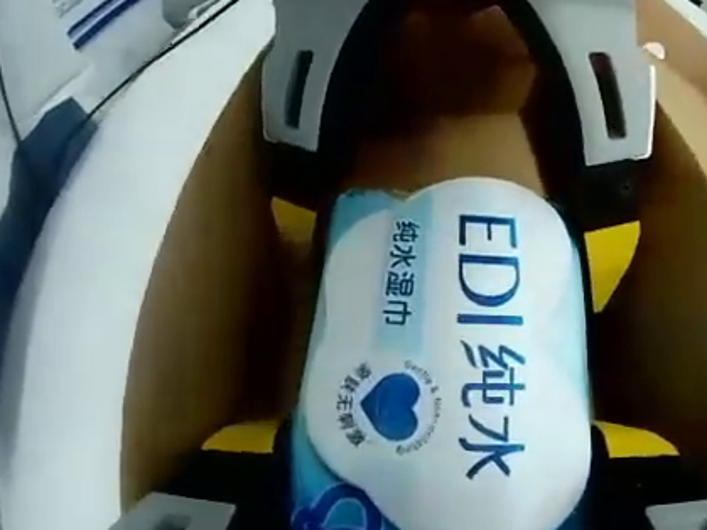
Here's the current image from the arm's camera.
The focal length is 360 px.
<question>What's the camera's distance to the spot at (154, 159)?</question>
<answer>~256 millimetres</answer>
<question>the spot at (643, 449) or the spot at (275, 56) nearer to camera</question>
<answer>The spot at (643, 449)</answer>
<question>The spot at (291, 515) vs the spot at (255, 134): is the first one nearer the camera?</question>
<answer>Yes</answer>
<question>What is the distance between the camera and the spot at (463, 171)?</question>
<answer>~187 millimetres</answer>
<question>How far is the spot at (387, 429) from me, looking through this camera?</question>
<answer>~75 millimetres</answer>
<question>How far is the spot at (463, 171) from the spot at (643, 449)?</question>
<answer>~164 millimetres</answer>
